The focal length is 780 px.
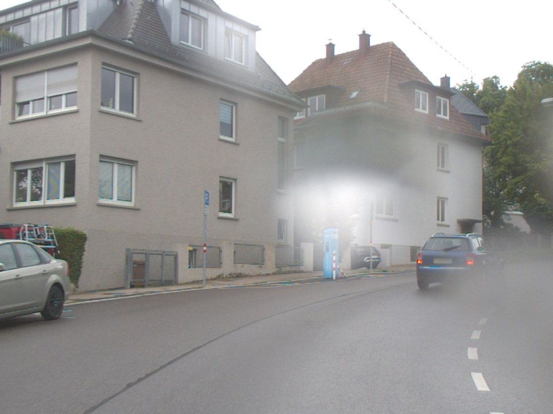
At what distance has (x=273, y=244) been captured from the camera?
32346 millimetres

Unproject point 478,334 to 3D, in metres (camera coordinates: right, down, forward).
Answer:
(3.11, 1.87, 11.96)

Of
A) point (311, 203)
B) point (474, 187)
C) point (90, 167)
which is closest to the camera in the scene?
point (90, 167)

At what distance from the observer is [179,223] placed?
29009 mm

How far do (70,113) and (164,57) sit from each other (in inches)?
158

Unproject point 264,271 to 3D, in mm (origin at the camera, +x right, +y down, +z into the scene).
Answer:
(-475, 2538, 31729)

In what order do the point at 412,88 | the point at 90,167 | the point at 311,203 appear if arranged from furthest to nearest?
the point at 412,88 → the point at 311,203 → the point at 90,167

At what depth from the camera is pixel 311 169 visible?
122ft

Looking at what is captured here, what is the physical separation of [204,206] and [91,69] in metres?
6.97

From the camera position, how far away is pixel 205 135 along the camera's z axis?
1202 inches

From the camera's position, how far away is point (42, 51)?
89.0ft

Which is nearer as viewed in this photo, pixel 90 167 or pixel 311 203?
pixel 90 167

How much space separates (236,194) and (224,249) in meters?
3.14

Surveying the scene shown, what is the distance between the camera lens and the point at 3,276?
12.8 metres

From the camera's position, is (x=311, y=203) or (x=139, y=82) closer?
(x=139, y=82)

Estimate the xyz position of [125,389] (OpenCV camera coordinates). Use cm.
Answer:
(-143, 166, 736)

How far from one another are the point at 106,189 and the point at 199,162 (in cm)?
476

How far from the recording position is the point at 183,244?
27521 millimetres

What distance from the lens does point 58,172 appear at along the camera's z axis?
27016 mm

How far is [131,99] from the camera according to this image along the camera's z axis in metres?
33.6

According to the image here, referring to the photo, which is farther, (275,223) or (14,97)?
(275,223)

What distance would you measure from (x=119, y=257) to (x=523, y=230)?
45084 mm

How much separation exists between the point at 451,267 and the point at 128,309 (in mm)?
8034
